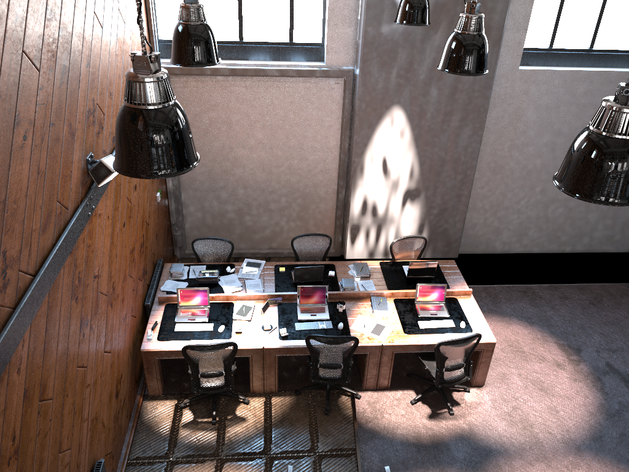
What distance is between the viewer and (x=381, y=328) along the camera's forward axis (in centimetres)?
651

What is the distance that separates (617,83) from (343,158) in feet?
13.7

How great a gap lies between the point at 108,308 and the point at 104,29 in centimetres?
268

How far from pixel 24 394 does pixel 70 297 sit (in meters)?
0.96

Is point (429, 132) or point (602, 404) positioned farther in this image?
point (429, 132)

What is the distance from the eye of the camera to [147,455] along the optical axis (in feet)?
19.0

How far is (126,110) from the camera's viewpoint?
2654mm

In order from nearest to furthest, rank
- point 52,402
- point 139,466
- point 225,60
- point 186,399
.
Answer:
point 52,402, point 139,466, point 186,399, point 225,60

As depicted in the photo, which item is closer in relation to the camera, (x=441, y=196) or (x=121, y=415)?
(x=121, y=415)

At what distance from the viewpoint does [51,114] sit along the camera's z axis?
154 inches

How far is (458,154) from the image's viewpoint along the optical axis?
8103 millimetres

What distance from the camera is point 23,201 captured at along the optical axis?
345 centimetres

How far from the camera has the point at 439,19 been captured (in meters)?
7.09

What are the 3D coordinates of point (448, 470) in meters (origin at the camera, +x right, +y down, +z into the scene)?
(1.41, 2.47, 5.75)

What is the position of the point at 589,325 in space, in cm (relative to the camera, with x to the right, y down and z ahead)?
(398, 129, 788)

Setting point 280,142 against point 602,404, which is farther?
point 280,142

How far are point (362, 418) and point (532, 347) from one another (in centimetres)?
273

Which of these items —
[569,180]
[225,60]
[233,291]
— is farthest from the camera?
[225,60]

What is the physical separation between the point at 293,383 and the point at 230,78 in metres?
4.20

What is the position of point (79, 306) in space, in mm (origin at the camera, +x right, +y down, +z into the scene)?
(-1923, 581, 4459)

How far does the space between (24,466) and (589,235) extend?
9.06 metres

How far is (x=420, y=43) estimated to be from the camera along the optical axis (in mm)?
7219

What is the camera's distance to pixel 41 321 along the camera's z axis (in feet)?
12.2
